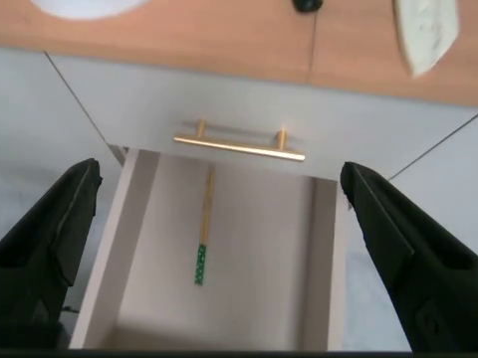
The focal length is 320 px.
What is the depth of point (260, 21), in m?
0.313
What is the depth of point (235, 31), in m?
0.307
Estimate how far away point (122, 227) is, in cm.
53.3
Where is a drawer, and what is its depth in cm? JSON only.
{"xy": [265, 306], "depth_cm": 60.1}
